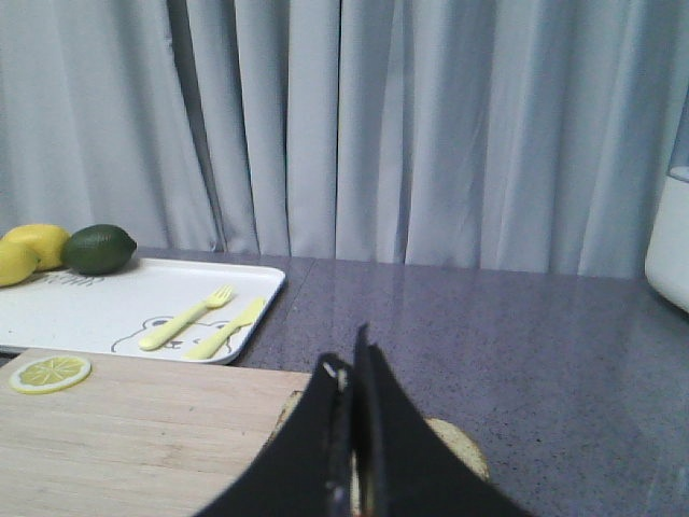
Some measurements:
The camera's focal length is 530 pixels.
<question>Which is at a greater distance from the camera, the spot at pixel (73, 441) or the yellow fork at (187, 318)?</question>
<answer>the yellow fork at (187, 318)</answer>
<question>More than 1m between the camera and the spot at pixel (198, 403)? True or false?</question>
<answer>false</answer>
